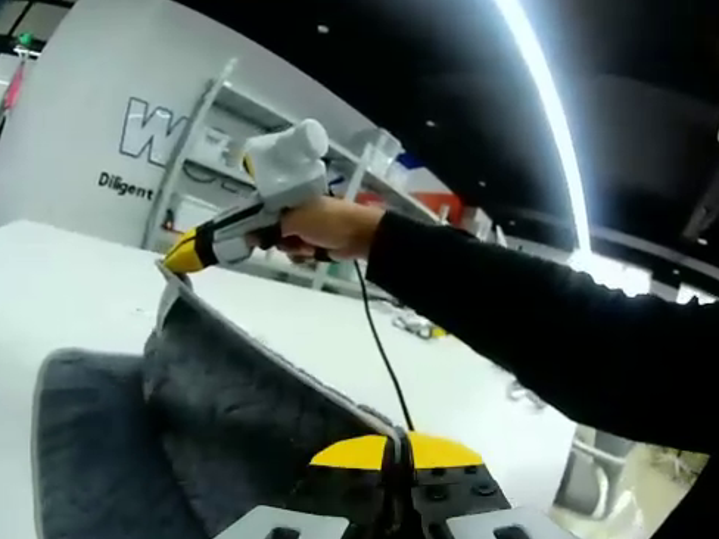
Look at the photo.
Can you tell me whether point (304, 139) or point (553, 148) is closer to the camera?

point (304, 139)

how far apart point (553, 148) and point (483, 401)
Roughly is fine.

roughly 11 ft

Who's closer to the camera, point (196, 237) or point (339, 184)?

point (196, 237)

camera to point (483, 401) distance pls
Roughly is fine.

roughly 2 ft

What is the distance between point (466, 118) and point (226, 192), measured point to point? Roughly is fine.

roughly 8 ft

